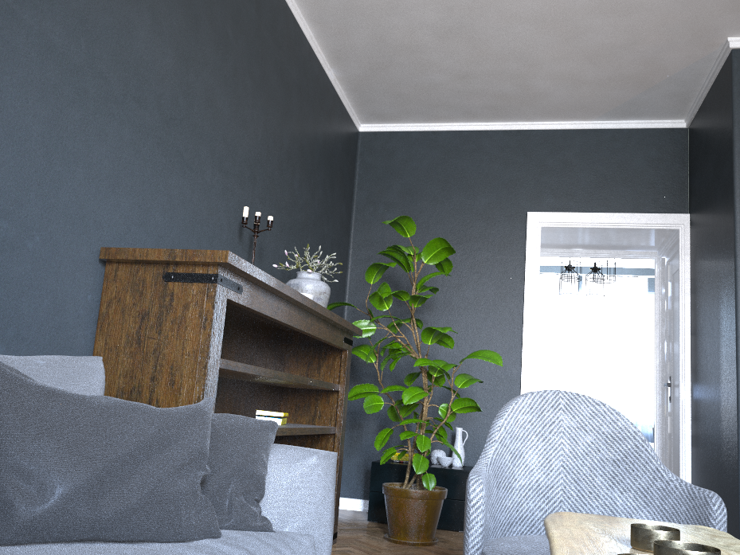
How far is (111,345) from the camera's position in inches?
89.8

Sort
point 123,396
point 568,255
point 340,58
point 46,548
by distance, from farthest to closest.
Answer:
point 568,255
point 340,58
point 123,396
point 46,548

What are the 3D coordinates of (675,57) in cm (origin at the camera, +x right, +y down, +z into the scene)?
(189, -136, 437)

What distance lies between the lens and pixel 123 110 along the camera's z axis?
2452mm

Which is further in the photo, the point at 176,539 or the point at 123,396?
the point at 123,396

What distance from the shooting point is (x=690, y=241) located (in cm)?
501

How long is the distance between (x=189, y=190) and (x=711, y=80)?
3.44m

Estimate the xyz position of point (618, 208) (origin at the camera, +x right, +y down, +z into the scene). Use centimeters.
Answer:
(183, -51, 520)

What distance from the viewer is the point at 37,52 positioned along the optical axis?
2.02 metres

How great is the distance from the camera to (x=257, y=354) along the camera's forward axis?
3626 millimetres

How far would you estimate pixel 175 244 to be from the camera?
9.33 feet

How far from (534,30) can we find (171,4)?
2296mm

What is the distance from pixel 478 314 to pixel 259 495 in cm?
372

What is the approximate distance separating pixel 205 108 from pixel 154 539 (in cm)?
212

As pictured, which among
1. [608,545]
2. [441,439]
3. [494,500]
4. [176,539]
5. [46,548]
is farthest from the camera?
[441,439]

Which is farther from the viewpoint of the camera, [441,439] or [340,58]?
[340,58]

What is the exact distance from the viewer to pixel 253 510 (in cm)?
164

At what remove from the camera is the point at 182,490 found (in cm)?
141

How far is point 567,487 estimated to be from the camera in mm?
1991

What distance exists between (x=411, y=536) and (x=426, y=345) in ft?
5.52

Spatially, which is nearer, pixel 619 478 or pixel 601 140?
pixel 619 478

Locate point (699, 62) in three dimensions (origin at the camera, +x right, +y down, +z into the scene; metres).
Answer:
(2.05, -1.34, 4.40)

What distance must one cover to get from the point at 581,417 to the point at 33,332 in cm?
161
